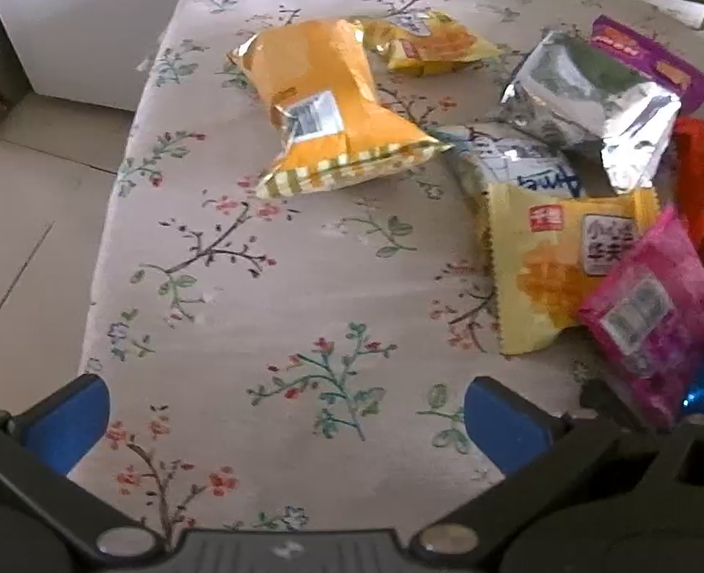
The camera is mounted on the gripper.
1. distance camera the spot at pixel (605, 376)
21.0 cm
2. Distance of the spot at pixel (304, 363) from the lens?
20.9 cm
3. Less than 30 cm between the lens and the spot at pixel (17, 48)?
no
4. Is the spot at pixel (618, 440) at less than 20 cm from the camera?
yes
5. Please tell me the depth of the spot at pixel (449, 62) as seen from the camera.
27.6 cm
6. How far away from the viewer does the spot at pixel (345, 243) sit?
23.5 cm
